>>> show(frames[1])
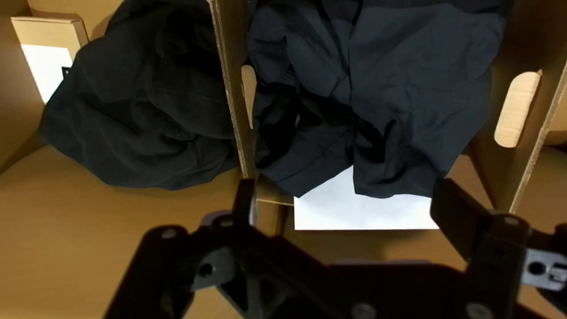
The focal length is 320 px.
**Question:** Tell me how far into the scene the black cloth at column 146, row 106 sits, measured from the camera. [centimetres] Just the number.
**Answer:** 54.2

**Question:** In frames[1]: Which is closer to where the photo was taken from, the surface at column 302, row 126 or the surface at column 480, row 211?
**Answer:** surface at column 480, row 211

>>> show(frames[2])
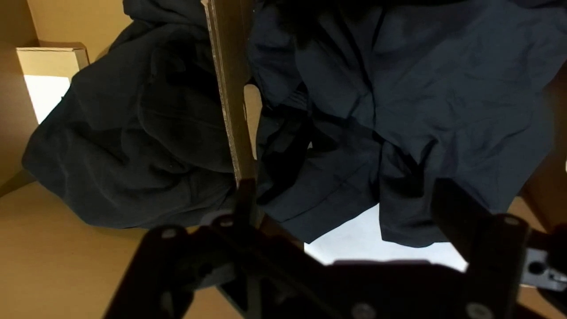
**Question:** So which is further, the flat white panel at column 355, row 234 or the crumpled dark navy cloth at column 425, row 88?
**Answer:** flat white panel

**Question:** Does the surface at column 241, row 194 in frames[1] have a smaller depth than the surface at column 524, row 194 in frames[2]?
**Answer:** Yes

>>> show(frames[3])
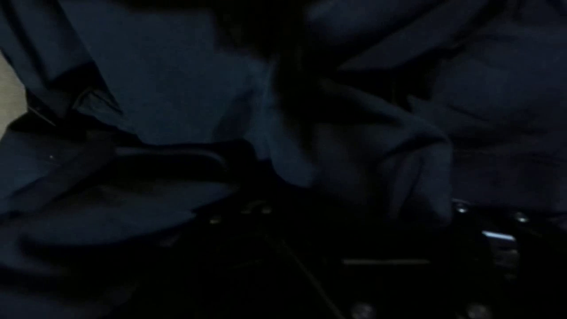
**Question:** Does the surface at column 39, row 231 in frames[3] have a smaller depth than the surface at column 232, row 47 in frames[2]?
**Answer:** Yes

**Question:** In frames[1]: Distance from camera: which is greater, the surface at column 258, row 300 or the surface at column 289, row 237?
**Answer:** surface at column 289, row 237

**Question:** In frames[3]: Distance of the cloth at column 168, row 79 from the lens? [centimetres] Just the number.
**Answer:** 13.0

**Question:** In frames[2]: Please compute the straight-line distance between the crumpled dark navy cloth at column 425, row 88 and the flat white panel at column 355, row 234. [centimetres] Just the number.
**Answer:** 18.5

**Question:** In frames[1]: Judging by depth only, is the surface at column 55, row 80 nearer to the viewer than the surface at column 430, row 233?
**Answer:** No

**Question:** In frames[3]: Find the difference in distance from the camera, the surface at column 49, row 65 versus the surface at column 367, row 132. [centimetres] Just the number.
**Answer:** 2.5

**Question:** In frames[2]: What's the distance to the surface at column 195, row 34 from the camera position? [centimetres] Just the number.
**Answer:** 47.7

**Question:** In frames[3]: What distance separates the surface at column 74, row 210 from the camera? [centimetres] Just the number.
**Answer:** 13.9

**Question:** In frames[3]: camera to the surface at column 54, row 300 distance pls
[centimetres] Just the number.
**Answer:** 12.9

